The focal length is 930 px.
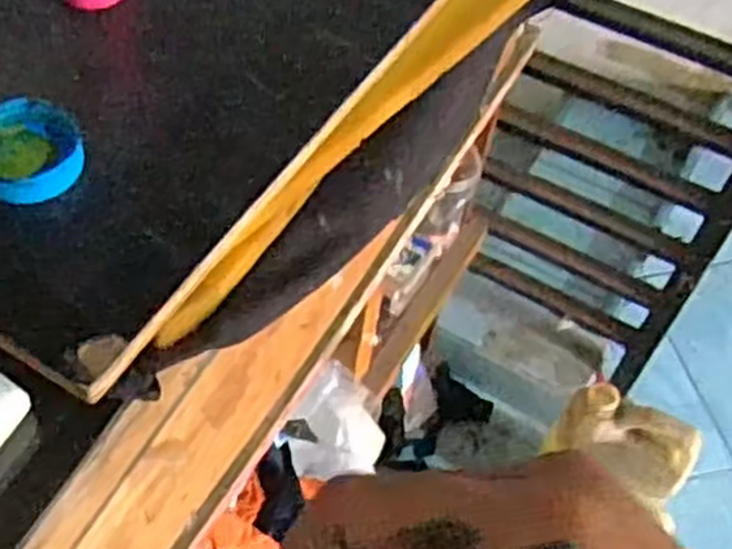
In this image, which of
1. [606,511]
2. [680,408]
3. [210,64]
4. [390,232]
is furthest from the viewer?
[680,408]

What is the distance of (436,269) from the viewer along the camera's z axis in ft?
4.113

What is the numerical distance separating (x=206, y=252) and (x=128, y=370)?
0.250ft

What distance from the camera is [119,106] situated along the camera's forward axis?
544mm

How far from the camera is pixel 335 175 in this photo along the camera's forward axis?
22.38 inches

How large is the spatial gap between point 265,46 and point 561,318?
101.7cm

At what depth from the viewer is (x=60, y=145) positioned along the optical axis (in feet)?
1.687

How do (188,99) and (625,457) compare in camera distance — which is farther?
(625,457)

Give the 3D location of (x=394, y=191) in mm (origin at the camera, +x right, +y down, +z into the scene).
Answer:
(18, -54, 607)

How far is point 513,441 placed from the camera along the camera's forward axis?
1.576 meters

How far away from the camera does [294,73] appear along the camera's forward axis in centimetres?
58.5

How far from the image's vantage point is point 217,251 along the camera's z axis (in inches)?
19.37

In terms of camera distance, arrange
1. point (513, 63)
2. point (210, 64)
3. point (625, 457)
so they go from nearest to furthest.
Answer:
point (210, 64) → point (513, 63) → point (625, 457)

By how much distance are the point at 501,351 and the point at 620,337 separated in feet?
0.634

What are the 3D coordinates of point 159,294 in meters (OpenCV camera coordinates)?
(-0.105, 0.010, 0.466)

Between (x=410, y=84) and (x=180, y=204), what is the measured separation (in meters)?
0.176

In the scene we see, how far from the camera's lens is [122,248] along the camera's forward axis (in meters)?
0.484

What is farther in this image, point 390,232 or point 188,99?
point 390,232

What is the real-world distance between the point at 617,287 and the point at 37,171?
1.113m

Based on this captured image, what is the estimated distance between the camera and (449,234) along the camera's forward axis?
1250mm

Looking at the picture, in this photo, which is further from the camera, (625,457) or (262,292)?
(625,457)

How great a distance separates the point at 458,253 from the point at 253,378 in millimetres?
708

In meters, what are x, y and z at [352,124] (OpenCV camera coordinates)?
(-0.009, -0.091, 0.569)
